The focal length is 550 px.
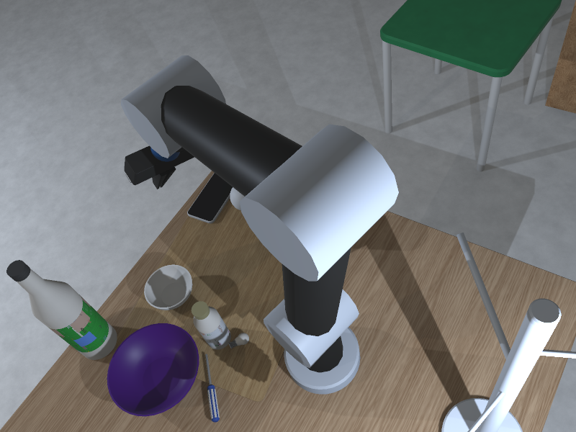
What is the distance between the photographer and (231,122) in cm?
63.2

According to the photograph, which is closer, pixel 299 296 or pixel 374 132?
pixel 299 296

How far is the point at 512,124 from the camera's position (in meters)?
2.06

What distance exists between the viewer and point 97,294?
192.4 cm

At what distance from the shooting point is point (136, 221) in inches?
82.14

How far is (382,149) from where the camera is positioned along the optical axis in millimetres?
2091

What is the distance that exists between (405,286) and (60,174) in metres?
1.73

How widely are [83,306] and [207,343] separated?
23.9 centimetres

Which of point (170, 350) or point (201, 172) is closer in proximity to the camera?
point (170, 350)

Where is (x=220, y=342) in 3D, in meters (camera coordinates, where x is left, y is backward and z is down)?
(0.127, -1.039, 0.239)

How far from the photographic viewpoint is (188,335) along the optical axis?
1032 mm

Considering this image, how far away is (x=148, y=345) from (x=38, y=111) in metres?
1.90

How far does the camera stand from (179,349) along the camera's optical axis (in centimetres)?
106.0

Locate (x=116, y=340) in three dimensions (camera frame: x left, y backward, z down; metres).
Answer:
(0.345, -1.106, 0.250)

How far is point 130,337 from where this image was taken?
1.05m

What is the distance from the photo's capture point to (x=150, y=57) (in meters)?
2.67

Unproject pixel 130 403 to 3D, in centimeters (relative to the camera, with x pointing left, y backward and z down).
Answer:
(28.6, -99.9, 34.1)

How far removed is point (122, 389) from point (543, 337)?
76.9 cm

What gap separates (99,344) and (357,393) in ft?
1.63

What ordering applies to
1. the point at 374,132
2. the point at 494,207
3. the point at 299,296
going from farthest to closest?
1. the point at 374,132
2. the point at 494,207
3. the point at 299,296

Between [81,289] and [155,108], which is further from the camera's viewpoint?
[81,289]

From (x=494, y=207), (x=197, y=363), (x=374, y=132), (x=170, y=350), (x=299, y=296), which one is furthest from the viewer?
(x=374, y=132)

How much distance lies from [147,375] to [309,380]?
1.039ft
